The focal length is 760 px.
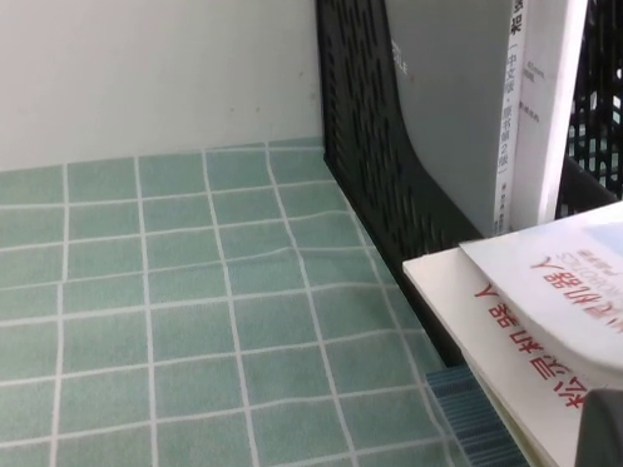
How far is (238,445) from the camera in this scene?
0.400 meters

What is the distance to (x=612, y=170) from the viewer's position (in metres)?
0.539

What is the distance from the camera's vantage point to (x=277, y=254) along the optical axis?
521mm

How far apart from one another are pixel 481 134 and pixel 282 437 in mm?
188

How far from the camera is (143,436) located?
40.5 cm

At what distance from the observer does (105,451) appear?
1.302ft

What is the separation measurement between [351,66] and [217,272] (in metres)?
0.160

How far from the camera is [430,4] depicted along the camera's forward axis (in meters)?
0.358

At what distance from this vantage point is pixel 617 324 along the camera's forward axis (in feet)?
0.909

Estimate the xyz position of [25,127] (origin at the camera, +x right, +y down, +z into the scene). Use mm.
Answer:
(-207, -77, 572)

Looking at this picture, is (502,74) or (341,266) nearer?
(502,74)

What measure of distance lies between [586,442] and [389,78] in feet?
1.125

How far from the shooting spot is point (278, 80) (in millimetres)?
604

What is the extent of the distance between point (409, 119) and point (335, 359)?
146 millimetres

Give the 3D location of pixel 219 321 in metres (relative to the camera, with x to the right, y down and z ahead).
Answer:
(-0.056, 0.054, 0.472)

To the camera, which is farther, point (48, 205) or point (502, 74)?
point (48, 205)

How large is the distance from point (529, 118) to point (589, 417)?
23.5 centimetres

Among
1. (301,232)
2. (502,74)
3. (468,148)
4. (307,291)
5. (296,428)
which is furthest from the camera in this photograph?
(301,232)

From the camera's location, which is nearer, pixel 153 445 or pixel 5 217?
pixel 153 445

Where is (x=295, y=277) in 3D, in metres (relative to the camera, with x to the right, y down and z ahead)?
(-0.011, 0.029, 0.502)

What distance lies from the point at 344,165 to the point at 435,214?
6.45 inches

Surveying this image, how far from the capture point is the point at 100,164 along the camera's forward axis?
0.599m

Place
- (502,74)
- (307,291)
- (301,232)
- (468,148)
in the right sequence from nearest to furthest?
1. (502,74)
2. (468,148)
3. (307,291)
4. (301,232)
